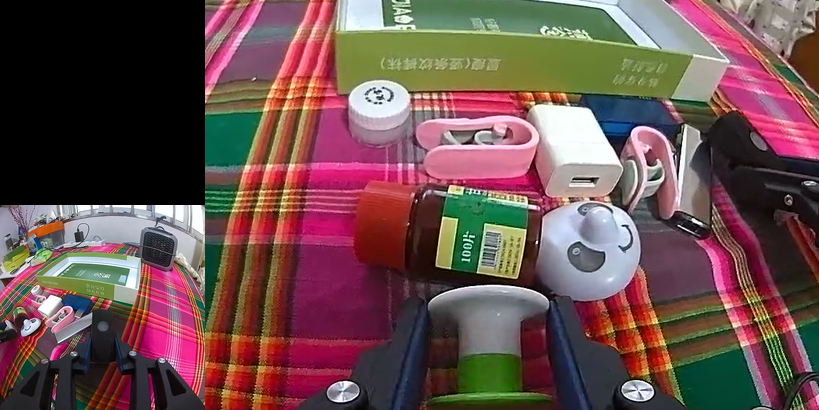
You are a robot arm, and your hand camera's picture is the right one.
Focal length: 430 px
the white jar seen at x=379, y=109 distance from viewpoint = 17.0 cm
grip width for the white jar seen at x=379, y=109 = 2.7 cm
the red cap seen at x=383, y=226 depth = 12.4 cm
